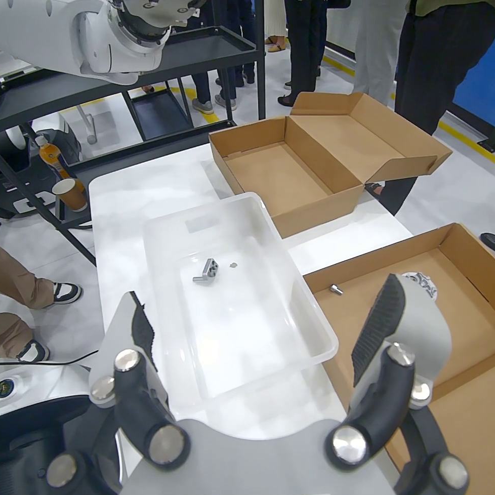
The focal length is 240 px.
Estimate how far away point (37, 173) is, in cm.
107.2
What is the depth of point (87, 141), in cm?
173.8
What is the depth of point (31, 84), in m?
0.616
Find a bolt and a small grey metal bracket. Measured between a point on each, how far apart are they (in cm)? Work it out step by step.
Bolt: pixel (335, 289), depth ≈ 42.1 cm
Small grey metal bracket: pixel (205, 271), depth ≈ 43.1 cm
Offset in the image plane ≈ 23.0 cm
Depth offset = 43.1 − 42.1 = 1.0 cm
Total distance = √(offset in the image plane² + depth offset²) = √(23.0² + 1.0²) = 23.0 cm
